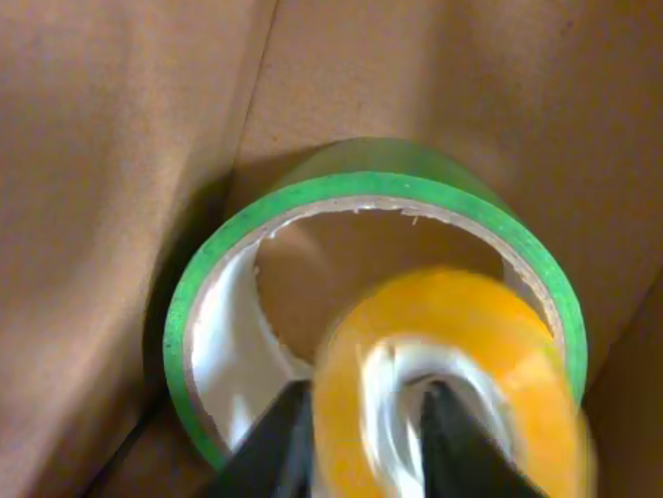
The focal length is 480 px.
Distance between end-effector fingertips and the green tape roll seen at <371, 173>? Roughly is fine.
5 centimeters in a straight line.
